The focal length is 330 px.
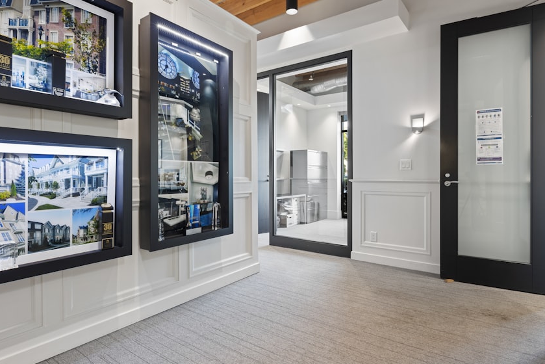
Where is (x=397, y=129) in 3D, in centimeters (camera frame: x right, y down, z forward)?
(144, -61, 387)

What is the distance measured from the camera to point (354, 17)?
144 inches

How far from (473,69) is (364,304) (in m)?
2.50

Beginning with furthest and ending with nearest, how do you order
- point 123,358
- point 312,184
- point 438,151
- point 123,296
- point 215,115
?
point 312,184, point 438,151, point 215,115, point 123,296, point 123,358

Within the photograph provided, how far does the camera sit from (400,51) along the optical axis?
3.84 m

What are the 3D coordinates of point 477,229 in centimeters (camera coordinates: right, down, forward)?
(201, 47, 330)

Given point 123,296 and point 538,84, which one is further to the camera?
point 538,84

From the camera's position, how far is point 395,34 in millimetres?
3865

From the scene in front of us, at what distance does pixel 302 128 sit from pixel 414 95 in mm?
1484

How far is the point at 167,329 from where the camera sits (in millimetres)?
2189

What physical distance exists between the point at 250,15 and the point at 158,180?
3.55 metres

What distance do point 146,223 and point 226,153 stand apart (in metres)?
1.00

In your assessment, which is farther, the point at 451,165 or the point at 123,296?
the point at 451,165

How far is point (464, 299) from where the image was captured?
2.81 meters

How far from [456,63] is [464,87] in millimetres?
254

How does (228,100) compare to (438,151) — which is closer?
(228,100)

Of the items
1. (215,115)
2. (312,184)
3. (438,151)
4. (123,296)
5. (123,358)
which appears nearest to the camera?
(123,358)

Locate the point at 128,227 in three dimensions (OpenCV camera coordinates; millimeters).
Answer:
(-960, 305, 2134)

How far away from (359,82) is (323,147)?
93cm

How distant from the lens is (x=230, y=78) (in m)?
3.00

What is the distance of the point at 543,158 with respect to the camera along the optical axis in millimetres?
2987

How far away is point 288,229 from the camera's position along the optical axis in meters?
4.82

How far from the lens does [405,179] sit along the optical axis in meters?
3.81
